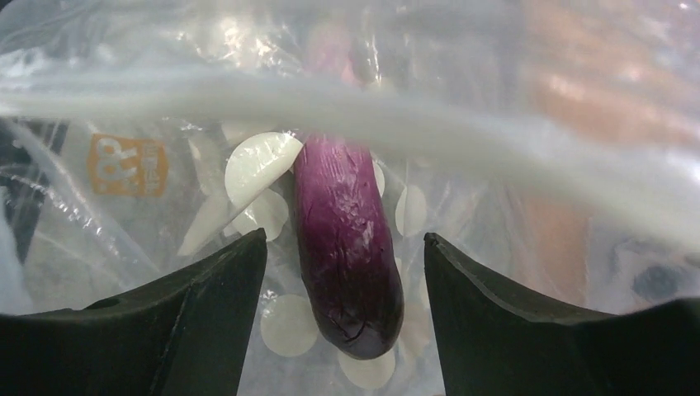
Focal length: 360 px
narrower than 1 inch, the eggplant @ x=351, y=280? True or false? False.
What's the physical length of the eggplant @ x=351, y=280 in inches? 3.7 inches.
